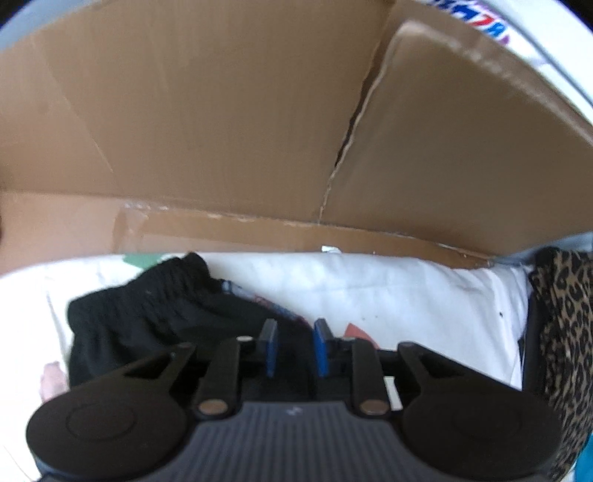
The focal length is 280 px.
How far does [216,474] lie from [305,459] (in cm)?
1.7

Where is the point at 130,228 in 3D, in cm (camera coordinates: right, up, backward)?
(-18.5, 3.0, -26.8)

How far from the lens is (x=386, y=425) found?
4.8cm

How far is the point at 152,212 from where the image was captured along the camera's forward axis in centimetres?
27.8

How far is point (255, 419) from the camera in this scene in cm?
5.2

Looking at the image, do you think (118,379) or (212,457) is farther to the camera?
(118,379)

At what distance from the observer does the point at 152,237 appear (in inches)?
10.66

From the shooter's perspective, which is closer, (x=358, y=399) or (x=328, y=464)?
(x=328, y=464)

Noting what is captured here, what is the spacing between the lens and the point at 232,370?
3.00 inches

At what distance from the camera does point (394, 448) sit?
40 mm

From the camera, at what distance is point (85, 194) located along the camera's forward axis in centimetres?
25.7

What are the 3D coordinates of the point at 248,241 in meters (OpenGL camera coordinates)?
(-0.049, 0.015, -0.292)

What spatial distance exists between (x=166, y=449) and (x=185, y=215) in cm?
27.7

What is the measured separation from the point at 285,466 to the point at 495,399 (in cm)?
5.3

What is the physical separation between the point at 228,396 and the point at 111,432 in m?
0.03

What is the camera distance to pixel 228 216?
0.30m

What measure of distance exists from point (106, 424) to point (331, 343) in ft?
0.28

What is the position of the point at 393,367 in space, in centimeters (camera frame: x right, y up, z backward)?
(3.4, -3.8, -8.1)

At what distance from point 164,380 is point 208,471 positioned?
0.120 feet

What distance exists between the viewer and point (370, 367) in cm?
7.5
